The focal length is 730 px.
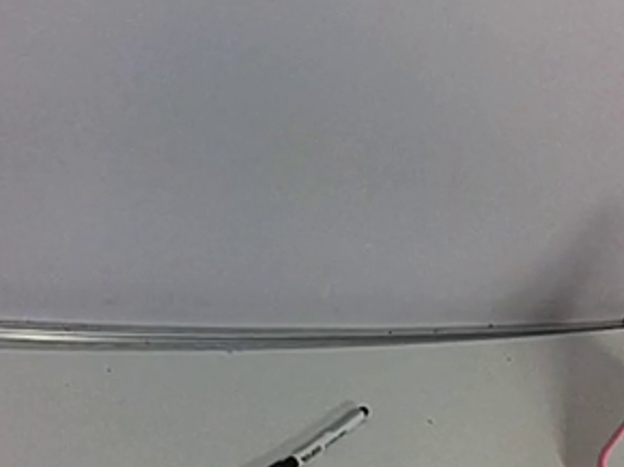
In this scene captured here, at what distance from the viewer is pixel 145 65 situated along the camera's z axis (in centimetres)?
49.0

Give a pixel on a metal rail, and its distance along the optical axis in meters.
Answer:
[143, 330], 0.624 meters

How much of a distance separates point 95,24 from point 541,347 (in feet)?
2.01

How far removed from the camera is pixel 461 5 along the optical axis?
55.8 cm

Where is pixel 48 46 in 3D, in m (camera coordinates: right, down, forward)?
(-0.175, -0.122, 0.453)

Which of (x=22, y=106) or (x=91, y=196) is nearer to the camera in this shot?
(x=22, y=106)

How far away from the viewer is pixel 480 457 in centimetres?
62.9

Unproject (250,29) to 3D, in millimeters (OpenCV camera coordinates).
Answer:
(-44, -144, 504)

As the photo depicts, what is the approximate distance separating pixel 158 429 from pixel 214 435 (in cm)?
4.4

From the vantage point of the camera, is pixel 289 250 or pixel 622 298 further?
pixel 622 298

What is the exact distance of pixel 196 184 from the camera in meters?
0.57

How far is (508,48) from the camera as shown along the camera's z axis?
60.5cm

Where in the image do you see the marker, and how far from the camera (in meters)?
[308,448], 0.560 meters

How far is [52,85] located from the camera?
471 mm

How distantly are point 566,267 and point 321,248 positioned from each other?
1.160 ft

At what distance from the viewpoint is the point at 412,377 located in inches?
27.30

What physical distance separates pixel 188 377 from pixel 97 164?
18.8 centimetres

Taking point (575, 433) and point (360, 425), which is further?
point (575, 433)

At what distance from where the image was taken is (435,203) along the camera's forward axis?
0.69 m
